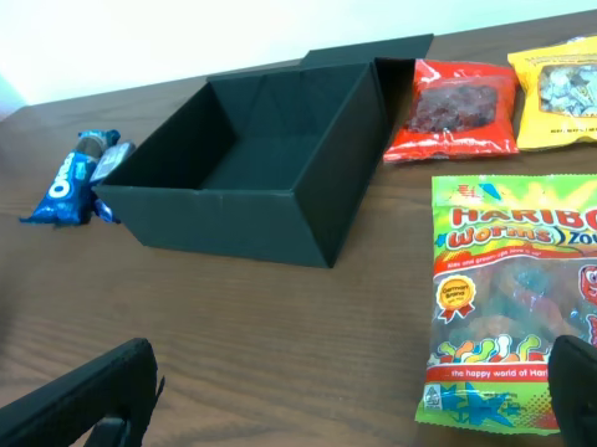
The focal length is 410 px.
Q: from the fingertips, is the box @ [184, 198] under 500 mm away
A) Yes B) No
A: A)
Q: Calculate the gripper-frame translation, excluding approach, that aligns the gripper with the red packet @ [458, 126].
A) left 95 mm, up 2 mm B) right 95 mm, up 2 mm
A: B)
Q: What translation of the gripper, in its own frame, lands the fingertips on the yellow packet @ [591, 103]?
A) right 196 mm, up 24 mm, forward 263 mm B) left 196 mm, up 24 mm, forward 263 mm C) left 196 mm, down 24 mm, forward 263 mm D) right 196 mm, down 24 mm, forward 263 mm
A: A)
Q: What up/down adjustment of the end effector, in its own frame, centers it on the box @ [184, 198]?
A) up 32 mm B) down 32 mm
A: B)
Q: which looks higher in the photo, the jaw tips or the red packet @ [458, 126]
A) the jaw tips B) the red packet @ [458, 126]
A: B)
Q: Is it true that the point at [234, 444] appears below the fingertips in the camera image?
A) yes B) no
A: A)
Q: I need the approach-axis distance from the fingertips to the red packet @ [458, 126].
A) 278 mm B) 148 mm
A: A)
